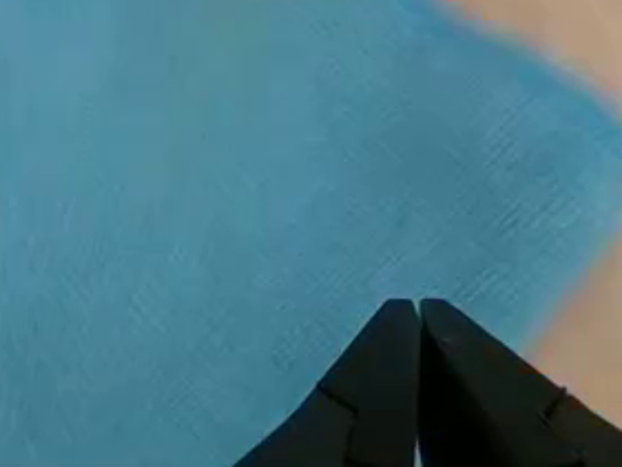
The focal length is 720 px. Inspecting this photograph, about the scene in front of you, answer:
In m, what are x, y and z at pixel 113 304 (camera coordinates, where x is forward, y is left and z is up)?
(0.137, 0.037, -0.013)

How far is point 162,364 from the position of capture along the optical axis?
133 millimetres

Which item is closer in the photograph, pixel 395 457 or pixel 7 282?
pixel 395 457

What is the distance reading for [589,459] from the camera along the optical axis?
0.196 ft

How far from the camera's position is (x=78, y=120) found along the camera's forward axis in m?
0.149

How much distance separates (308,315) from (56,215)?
0.174 ft

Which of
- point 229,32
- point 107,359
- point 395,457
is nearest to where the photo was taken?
point 395,457

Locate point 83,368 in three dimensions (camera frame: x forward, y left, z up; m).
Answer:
(0.133, 0.041, -0.024)

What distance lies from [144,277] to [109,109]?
0.037 metres

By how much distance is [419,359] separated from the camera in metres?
0.085

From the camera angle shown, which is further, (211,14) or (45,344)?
(211,14)

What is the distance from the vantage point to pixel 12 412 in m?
0.130

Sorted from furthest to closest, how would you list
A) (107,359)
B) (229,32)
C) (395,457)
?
1. (229,32)
2. (107,359)
3. (395,457)

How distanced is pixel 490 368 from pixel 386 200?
70 millimetres

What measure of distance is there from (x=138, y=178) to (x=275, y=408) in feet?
0.174

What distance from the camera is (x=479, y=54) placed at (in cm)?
15.8

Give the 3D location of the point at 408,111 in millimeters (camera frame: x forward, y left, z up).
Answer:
(152, -21, 26)

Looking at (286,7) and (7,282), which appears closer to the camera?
(7,282)

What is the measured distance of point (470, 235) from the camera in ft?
0.471

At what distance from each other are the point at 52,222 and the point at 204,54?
0.157 ft

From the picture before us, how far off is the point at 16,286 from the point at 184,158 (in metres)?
0.040

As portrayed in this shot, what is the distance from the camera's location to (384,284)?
0.140 meters

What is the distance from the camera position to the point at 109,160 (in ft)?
0.481
